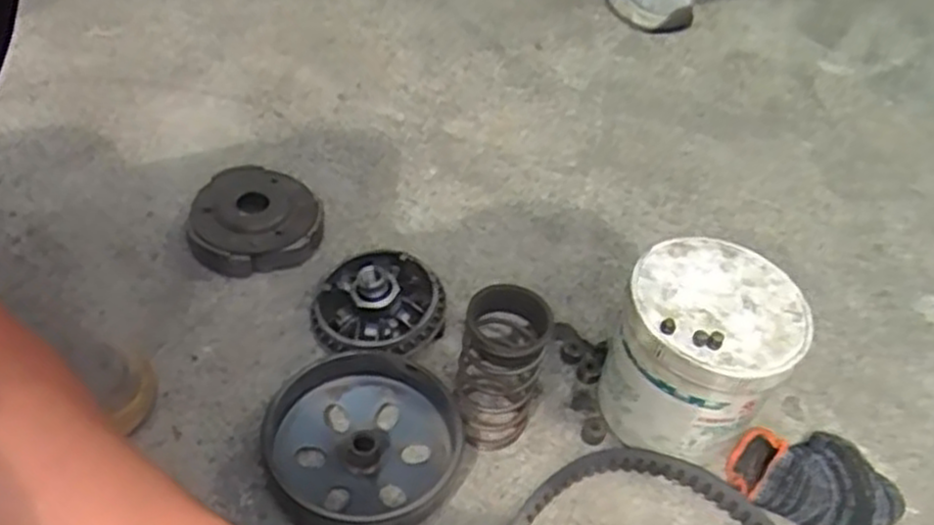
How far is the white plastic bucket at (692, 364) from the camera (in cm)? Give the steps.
Edge pixels: (742, 245), (673, 457)
Actual span ≈ 16.1 cm
Span in the image = sqrt((742 - 673)^2 + (457 - 245)^2) = 223 px
Focal length ≈ 790 px
Distance = focal length * actual span / span in the image = 790 * 16.1 / 223 = 57.0 cm
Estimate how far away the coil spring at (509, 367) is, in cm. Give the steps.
Edge pixels: (515, 285), (487, 451)
Actual span ≈ 11.8 cm
Span in the image = sqrt((515 - 487)^2 + (451 - 285)^2) = 168 px
Distance = focal length * actual span / span in the image = 790 * 11.8 / 168 = 55.5 cm
